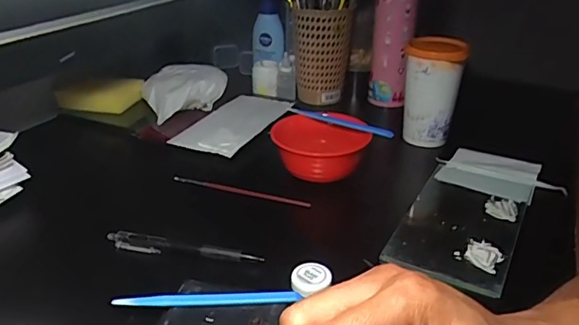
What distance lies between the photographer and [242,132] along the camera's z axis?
2.151 feet

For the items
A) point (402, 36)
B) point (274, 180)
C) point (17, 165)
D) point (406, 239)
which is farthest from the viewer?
point (402, 36)

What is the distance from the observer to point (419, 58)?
22.74 inches

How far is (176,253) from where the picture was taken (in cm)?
44.1

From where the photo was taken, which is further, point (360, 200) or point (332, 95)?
point (332, 95)

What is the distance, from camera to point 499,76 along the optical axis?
0.75 m

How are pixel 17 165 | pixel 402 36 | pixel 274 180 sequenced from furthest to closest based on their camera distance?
1. pixel 402 36
2. pixel 274 180
3. pixel 17 165

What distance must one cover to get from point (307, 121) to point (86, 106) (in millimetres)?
351

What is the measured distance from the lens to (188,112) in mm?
717

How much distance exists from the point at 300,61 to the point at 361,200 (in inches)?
9.47

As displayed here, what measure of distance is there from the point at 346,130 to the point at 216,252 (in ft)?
0.74

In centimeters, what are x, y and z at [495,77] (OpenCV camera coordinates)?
(31.2, -12.9, 75.0)

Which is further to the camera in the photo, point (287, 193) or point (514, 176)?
point (287, 193)

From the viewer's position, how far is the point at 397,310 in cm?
20.4

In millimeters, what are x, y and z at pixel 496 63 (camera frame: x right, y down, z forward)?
(299, -143, 716)

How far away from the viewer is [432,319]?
0.670 ft

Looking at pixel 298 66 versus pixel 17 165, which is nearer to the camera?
pixel 17 165

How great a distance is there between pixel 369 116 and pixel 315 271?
41.9cm

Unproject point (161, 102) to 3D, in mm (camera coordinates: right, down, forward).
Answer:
(-175, -82, 679)

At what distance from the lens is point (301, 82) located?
2.520ft

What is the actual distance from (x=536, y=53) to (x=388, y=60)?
0.22 meters

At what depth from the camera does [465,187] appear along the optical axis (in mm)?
541

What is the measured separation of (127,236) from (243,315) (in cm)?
15.3
